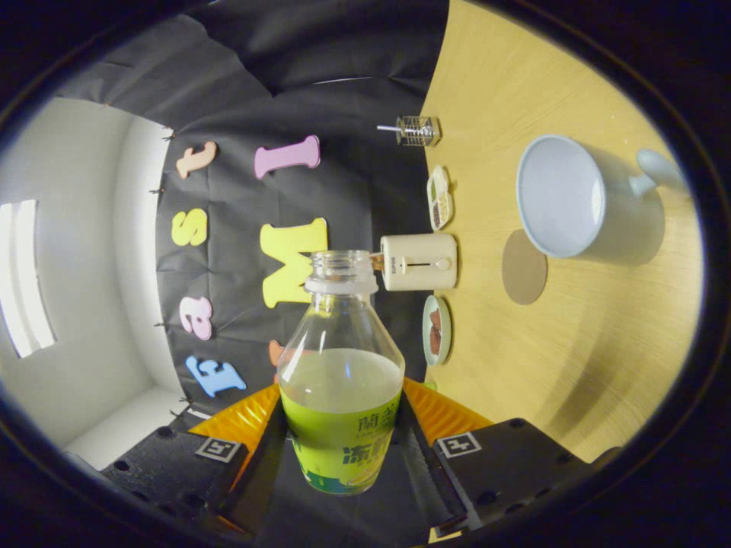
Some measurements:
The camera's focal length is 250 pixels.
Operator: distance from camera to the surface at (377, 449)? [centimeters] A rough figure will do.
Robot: 10 cm.
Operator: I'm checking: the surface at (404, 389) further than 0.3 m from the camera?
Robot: No.
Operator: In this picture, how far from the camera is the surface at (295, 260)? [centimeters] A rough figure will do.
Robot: 82 cm.
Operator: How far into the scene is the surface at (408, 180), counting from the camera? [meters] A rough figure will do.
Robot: 0.73 m.
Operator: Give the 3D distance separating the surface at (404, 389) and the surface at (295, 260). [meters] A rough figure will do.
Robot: 0.76 m.
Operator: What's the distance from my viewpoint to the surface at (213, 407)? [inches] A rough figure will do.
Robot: 37 in.
